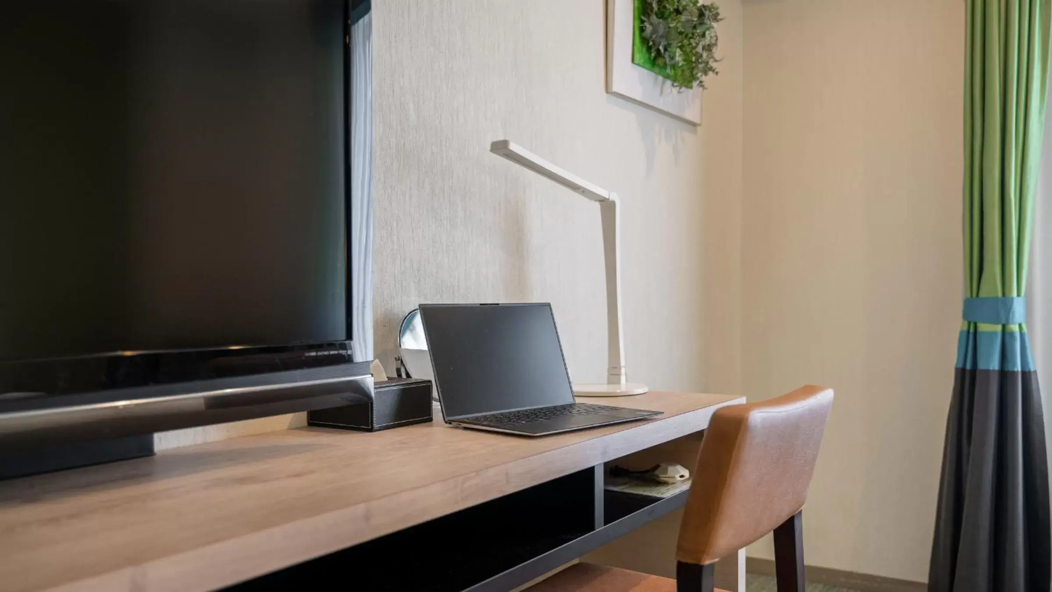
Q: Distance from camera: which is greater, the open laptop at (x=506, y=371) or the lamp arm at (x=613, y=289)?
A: The lamp arm
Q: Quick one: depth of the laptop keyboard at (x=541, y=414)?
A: About 6.3 ft
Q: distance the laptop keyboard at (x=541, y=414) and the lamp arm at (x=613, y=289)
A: About 1.7 ft
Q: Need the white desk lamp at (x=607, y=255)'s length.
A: About 1.7 ft
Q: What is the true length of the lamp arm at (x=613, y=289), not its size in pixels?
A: About 1.2 ft
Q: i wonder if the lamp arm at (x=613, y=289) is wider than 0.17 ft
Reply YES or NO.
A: NO
